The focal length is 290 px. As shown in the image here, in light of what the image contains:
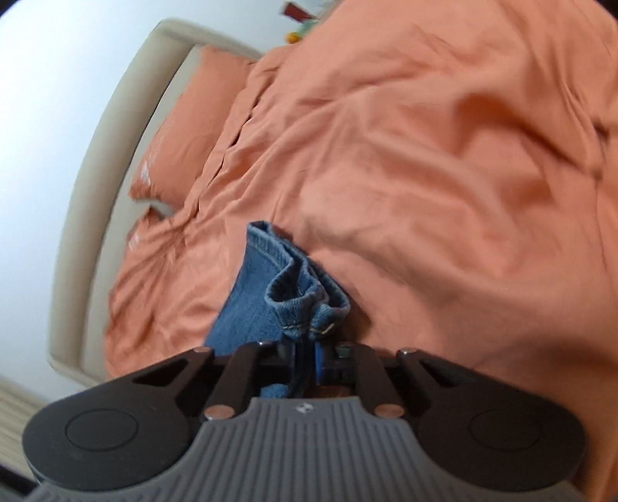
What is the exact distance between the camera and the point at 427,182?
103mm

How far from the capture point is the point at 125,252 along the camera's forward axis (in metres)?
1.038

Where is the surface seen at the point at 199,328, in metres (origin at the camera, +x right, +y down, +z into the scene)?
(-0.137, 0.088, 0.346)

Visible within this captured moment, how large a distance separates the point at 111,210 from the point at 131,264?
392mm

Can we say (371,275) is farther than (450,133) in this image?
Yes

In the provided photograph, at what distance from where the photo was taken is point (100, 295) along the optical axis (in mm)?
1089

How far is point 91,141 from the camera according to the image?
35.14 inches

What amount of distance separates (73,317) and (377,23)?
1.611 metres

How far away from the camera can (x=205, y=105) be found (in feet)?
2.666

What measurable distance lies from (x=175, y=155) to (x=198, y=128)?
0.117 m

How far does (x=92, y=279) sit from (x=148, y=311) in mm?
571

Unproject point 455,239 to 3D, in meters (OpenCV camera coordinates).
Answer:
(0.048, -0.006, 0.083)

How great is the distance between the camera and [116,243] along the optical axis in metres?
1.051

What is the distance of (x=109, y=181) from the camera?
98.4 cm

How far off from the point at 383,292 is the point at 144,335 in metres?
0.939

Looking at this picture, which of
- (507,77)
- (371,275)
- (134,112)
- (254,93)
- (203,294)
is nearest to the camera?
(507,77)

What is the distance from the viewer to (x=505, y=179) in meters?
0.076

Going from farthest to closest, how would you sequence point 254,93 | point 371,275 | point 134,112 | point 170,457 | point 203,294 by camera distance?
point 134,112, point 254,93, point 203,294, point 371,275, point 170,457

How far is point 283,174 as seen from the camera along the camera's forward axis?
25.7cm

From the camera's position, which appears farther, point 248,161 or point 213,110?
point 213,110

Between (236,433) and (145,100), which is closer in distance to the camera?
(236,433)

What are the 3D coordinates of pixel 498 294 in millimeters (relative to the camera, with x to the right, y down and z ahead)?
(53, 10, 67)
